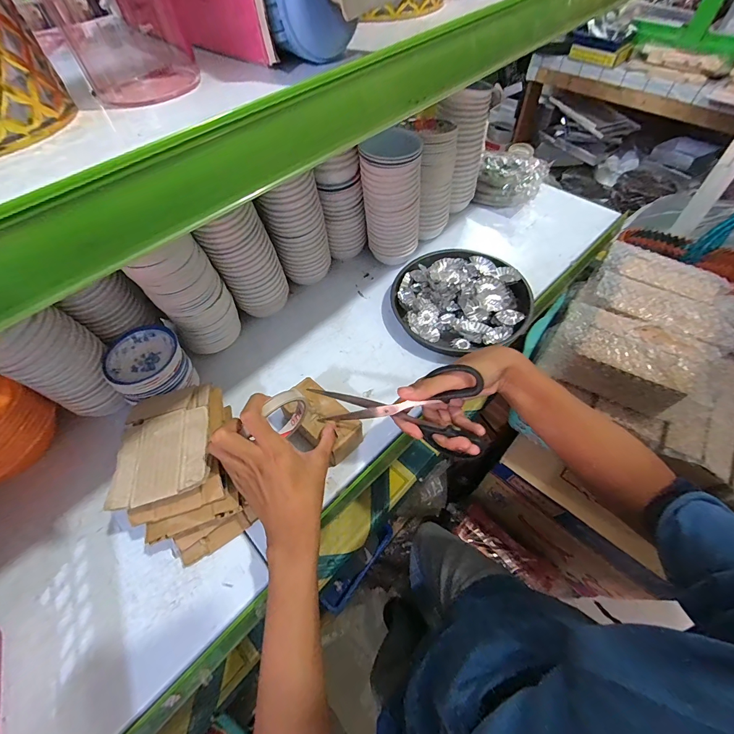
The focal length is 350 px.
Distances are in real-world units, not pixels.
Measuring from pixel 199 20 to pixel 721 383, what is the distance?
2.460ft

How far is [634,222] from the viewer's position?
1.101 meters

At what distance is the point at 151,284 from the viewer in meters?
0.423

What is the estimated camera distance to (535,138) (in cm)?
202.5

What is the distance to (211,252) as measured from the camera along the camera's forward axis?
46.2cm

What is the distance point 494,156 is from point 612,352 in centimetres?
48.9

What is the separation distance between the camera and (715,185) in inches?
27.08

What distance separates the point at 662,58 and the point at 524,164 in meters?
1.580

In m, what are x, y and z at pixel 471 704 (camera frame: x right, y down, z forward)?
(0.107, 0.346, 0.357)

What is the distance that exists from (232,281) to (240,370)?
138 mm

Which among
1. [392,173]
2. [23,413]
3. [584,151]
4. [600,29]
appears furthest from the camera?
[584,151]

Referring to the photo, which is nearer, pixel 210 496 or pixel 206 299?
pixel 210 496

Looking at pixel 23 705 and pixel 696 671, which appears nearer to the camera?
pixel 696 671

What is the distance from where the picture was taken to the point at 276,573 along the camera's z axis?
1.046 ft

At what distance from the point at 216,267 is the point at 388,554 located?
946 mm

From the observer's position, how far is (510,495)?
28.90 inches

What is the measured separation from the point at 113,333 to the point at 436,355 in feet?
1.485

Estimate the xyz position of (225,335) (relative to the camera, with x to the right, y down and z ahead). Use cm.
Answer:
(-21.2, -4.8, 52.2)

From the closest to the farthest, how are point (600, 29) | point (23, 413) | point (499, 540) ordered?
point (23, 413) → point (499, 540) → point (600, 29)

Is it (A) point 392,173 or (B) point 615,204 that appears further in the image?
(B) point 615,204

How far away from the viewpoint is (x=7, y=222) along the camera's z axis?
0.559 feet

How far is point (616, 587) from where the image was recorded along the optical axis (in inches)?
26.39

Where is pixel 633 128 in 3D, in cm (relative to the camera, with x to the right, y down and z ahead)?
(134.8, -120.8, 176.2)
